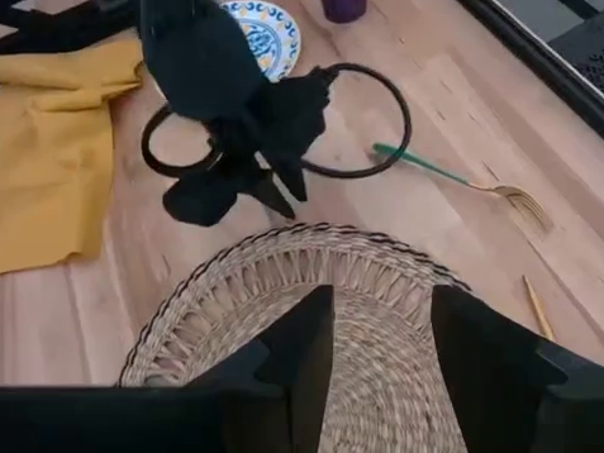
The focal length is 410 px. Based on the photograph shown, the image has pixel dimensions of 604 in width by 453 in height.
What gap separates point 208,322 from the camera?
0.413 meters

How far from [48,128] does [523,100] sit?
1.873ft

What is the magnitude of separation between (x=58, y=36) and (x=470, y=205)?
2.098 ft

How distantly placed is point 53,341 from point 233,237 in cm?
20.8

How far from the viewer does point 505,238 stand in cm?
38.7

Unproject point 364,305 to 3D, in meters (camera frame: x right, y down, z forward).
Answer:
(0.060, 0.076, 0.389)

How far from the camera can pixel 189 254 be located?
1.484 ft

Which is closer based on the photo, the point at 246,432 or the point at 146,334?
the point at 246,432

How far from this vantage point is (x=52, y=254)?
1.575 feet

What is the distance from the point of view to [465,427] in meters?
0.082

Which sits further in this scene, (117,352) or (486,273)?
(117,352)

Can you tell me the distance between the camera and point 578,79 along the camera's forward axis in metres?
0.431

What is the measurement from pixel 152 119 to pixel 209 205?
286 mm

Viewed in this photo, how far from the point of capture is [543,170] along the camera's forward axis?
40.9 cm

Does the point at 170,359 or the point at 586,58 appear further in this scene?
the point at 586,58

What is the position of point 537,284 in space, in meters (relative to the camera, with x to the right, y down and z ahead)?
(0.220, 0.054, 0.362)

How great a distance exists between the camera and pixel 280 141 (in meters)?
0.327
